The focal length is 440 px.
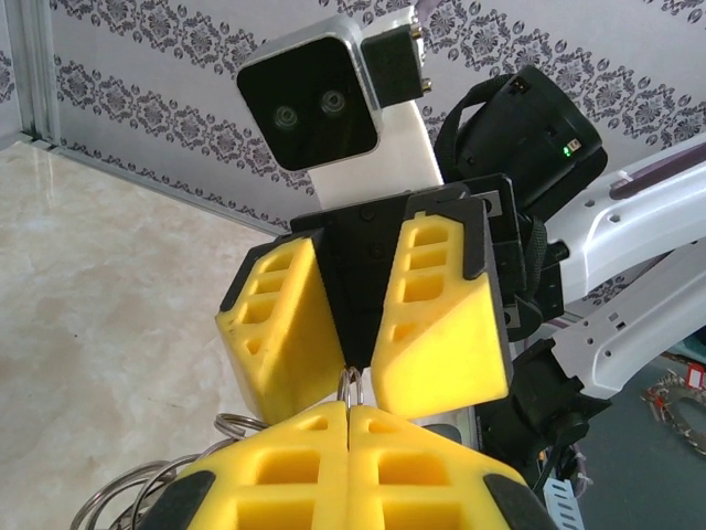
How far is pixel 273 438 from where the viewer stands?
75 millimetres

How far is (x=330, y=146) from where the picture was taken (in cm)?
15.5

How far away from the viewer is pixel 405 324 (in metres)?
0.103

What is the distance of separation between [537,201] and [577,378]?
9.87 inches

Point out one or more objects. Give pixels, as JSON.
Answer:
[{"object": "keyring", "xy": [346, 383]}]

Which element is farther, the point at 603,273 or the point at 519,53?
the point at 519,53

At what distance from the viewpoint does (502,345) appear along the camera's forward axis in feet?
0.364

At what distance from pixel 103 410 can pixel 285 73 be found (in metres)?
0.375

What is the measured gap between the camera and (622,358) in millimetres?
381

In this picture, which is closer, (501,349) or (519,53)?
(501,349)

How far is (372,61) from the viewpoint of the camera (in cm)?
14.1

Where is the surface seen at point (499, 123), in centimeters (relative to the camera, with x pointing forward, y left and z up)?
(21.3, -7.6, 7.2)

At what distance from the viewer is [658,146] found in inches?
23.21

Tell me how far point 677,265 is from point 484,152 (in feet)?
0.854

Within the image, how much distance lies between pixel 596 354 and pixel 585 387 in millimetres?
32

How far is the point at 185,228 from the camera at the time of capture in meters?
0.612

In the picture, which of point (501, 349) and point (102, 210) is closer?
point (501, 349)

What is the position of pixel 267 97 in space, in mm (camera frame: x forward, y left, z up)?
(146, 26, 57)
